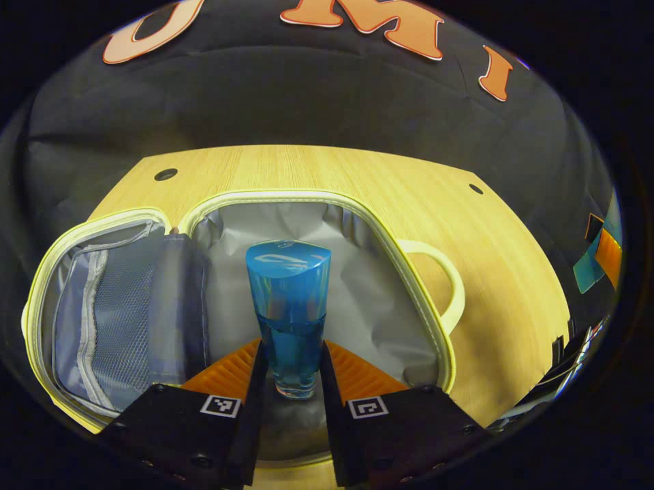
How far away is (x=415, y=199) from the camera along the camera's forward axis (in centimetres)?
45.9

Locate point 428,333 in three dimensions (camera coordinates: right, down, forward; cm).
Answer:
(10.2, 9.5, 17.8)

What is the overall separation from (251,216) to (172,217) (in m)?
0.166

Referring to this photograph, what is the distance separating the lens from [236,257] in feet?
0.859

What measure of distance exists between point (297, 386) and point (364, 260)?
18.9 centimetres

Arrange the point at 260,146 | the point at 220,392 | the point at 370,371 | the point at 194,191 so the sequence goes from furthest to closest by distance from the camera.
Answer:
the point at 260,146, the point at 194,191, the point at 370,371, the point at 220,392

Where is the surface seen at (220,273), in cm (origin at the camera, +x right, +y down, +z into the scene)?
(-12.7, 3.9, 23.7)

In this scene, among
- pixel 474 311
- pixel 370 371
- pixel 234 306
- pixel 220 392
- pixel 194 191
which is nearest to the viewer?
pixel 220 392

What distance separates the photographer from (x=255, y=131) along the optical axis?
0.464 meters

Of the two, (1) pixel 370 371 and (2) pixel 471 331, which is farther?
(2) pixel 471 331

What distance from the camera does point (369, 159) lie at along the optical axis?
1.851ft

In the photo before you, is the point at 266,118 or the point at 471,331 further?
the point at 266,118

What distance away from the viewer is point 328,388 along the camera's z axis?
84 mm

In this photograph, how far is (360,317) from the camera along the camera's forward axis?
23.6cm

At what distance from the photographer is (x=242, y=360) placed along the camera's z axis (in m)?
0.102

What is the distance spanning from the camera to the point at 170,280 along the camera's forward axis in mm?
150

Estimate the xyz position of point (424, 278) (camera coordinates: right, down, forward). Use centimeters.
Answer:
(14.6, 5.4, 29.8)

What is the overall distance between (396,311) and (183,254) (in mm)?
228

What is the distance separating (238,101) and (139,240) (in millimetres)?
409

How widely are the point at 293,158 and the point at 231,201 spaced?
0.317m

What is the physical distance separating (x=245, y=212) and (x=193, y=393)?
248 mm

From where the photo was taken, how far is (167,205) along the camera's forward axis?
322 mm
